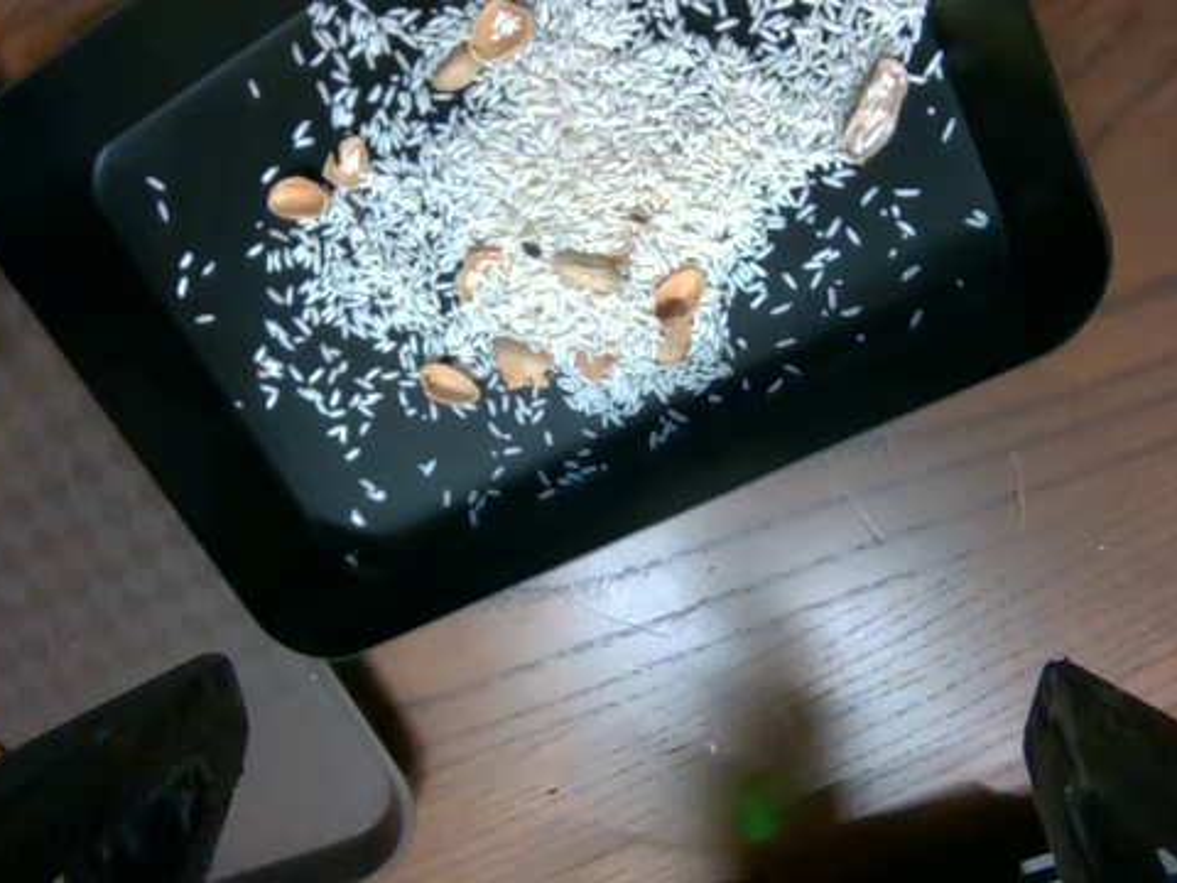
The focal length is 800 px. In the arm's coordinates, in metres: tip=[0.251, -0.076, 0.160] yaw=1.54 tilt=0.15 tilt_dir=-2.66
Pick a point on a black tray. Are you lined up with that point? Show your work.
Black tray: at (342, 587)
Where the gripper would land: (667, 392)
Gap right in the picture ≈ -0.115 m
Gap up in the picture ≈ -0.075 m
Picture right, in the arm's axes = (cos(yaw), sin(yaw)) = (cos(1.54), sin(1.54)) = (0.031, 1.000)
Picture up, in the arm's axes = (-sin(yaw), cos(yaw)) = (-1.000, 0.031)
Move = gap right × picture right + gap up × picture up = -0.115 × (0.031, 1.000) + (-0.075) × (-1.000, 0.031) = (0.071, -0.117) m
New position = tip + move = (0.251, -0.076) + (0.071, -0.117) = (0.322, -0.193) m
Length of the move = √(0.071² + (-0.117)²) = 0.137 m
Lined up (within 0.02 m)? 0.137 ≥ 0.02, so no
